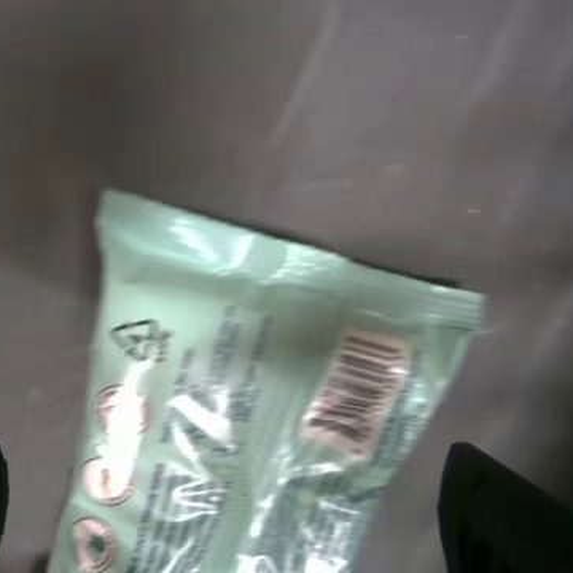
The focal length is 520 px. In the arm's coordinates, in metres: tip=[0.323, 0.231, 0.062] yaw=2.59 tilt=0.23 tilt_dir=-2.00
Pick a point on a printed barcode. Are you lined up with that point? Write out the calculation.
Printed barcode: pixel (366, 373)
Spot straight below the gripper: (215, 395)
Gap right in the picture ≈ 0.036 m
Gap up in the picture ≈ 0.007 m
Picture right, in the arm's axes = (cos(yaw), sin(yaw)) = (cos(2.59), sin(2.59)) = (-0.852, 0.524)
Picture up, in the arm's axes = (-sin(yaw), cos(yaw)) = (-0.524, -0.852)
Move = gap right · picture right + gap up · picture up = 0.036 · (-0.852, 0.524) + 0.007 · (-0.524, -0.852) = (-0.034, 0.013) m
Goal = tip + move = (0.323, 0.231) + (-0.034, 0.013) = (0.289, 0.244) m
Length of the move = √((-0.034)² + 0.013²) = 0.036 m
Lined up (within 0.02 m)? 0.036 ≥ 0.02, so no
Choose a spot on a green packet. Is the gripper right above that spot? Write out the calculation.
Green packet: pixel (279, 352)
Spot straight below the gripper: (215, 395)
Gap right in the picture ≈ 0.016 m
Gap up in the picture ≈ 0.011 m
Picture right, in the arm's axes = (cos(yaw), sin(yaw)) = (cos(2.59), sin(2.59)) = (-0.852, 0.524)
Picture up, in the arm's axes = (-sin(yaw), cos(yaw)) = (-0.524, -0.852)
Move = gap right · picture right + gap up · picture up = 0.016 · (-0.852, 0.524) + 0.011 · (-0.524, -0.852) = (-0.019, -0.001) m
Goal = tip + move = (0.323, 0.231) + (-0.019, -0.001) = (0.304, 0.230) m
Length of the move = √((-0.019)² + (-0.001)²) = 0.019 m
Lined up (within 0.02 m)? 0.019 < 0.02, so yes
